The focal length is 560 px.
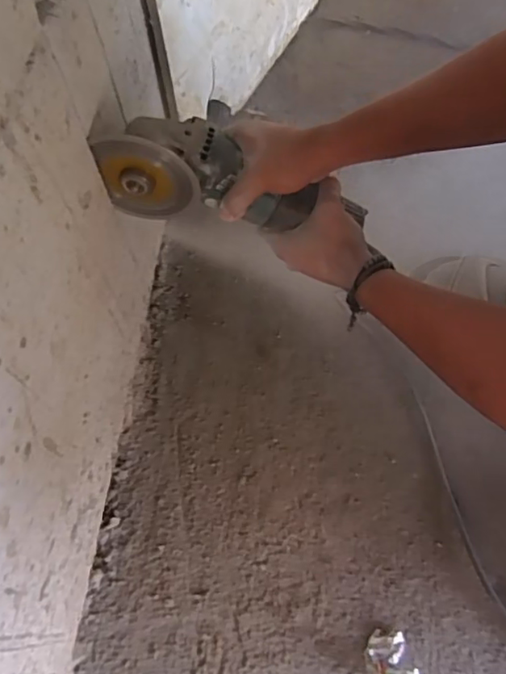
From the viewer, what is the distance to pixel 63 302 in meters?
0.431

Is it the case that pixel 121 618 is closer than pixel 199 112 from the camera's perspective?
Yes

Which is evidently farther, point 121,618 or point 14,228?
point 121,618

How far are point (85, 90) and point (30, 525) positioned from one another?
0.316 metres

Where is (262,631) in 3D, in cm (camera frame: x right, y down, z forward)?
(1.1, 26.0, 54.2)

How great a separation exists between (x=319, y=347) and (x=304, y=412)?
0.078 metres

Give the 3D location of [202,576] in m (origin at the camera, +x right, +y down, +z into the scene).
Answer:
(-0.045, 0.220, 0.564)

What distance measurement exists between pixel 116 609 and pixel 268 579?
0.456ft

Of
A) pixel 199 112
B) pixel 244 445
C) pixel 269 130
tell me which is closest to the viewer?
pixel 269 130

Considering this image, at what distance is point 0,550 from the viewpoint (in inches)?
14.88

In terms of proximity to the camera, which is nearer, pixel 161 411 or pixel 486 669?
pixel 486 669

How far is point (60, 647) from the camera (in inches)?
19.63

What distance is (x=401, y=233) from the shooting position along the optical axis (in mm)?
722

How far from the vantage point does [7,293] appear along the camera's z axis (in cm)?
35.1

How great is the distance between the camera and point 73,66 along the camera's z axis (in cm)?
40.1

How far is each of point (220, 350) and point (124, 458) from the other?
152mm

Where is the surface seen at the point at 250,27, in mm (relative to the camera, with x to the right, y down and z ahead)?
(-3, -421, 723)

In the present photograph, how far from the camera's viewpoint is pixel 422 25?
0.905 meters

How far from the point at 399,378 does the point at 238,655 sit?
30.7 centimetres

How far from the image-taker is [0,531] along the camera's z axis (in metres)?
0.375

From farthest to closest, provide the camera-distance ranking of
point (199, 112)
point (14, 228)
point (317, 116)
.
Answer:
point (317, 116), point (199, 112), point (14, 228)

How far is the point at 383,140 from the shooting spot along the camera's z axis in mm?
447

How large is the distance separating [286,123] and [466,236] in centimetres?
31.7
